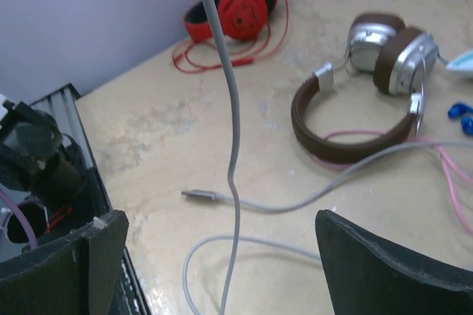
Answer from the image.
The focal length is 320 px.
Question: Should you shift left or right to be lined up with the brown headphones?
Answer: Right, I think.

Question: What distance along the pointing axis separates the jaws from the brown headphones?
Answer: Approx. 279 millimetres.

